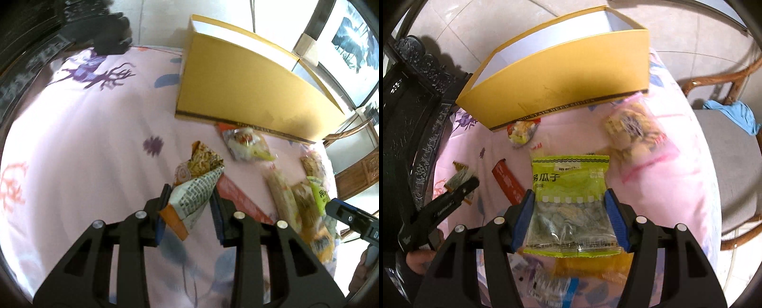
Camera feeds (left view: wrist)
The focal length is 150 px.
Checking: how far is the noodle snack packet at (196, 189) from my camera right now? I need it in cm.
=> 8.1 cm
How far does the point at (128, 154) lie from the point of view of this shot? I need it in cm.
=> 15.6 cm
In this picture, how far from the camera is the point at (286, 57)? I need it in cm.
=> 26.6 cm
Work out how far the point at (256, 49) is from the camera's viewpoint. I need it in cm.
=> 26.8 cm
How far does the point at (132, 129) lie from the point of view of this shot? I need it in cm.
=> 17.3 cm
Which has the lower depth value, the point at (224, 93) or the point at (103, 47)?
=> the point at (224, 93)
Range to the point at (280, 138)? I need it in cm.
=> 22.8 cm
